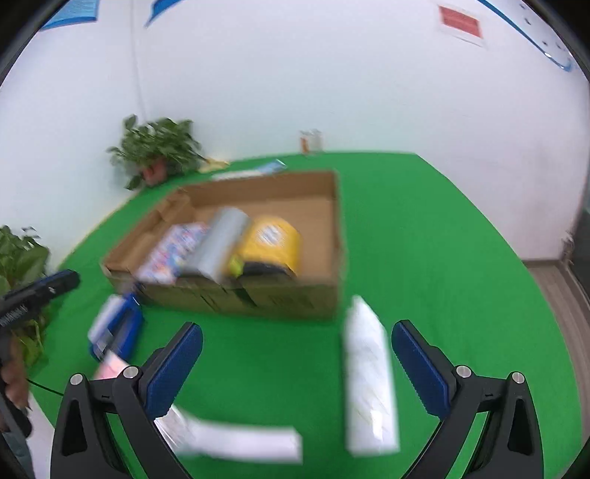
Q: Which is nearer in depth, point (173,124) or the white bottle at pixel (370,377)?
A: white bottle at pixel (370,377)
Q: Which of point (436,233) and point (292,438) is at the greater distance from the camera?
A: point (436,233)
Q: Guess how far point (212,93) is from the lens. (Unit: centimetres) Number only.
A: 96.9
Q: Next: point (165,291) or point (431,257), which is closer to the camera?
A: point (165,291)
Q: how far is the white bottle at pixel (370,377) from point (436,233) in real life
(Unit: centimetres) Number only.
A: 36.1
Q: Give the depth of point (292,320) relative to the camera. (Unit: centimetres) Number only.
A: 29.5
